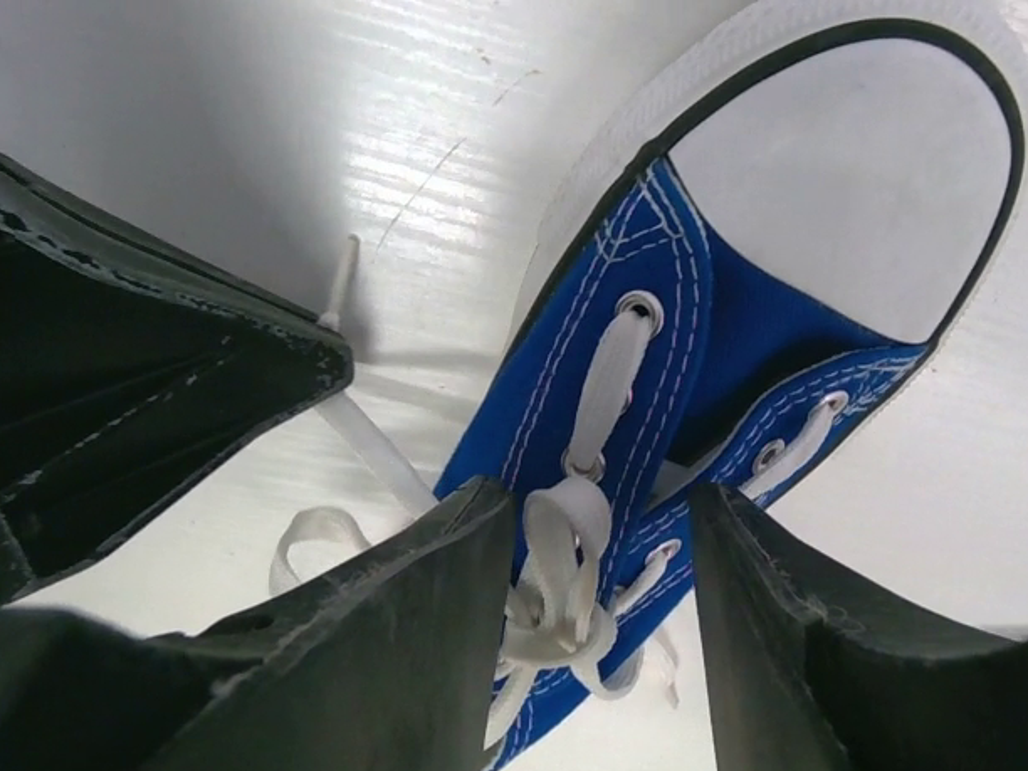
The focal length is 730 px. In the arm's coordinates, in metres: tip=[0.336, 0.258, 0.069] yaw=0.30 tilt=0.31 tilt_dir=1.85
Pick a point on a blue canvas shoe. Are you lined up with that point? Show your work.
Blue canvas shoe: pixel (776, 225)
Where the gripper would land: (598, 489)
Offset right in the image ≈ 0.032 m
Offset up in the image ≈ 0.052 m
Image right, in the arm's axes = (cos(yaw), sin(yaw)) = (cos(0.30), sin(0.30)) = (0.955, 0.296)
Image up, in the arm's axes = (-sin(yaw), cos(yaw)) = (-0.296, 0.955)
Move = offset right × image right + offset up × image up = 0.032 × (0.955, 0.296) + 0.052 × (-0.296, 0.955) = (0.015, 0.059) m
Goal = tip + move = (0.336, 0.258) + (0.015, 0.059) = (0.351, 0.317) m
Distance to move = √(0.015² + 0.059²) = 0.061 m
Lined up (within 0.02 m)? 0.061 ≥ 0.02, so no
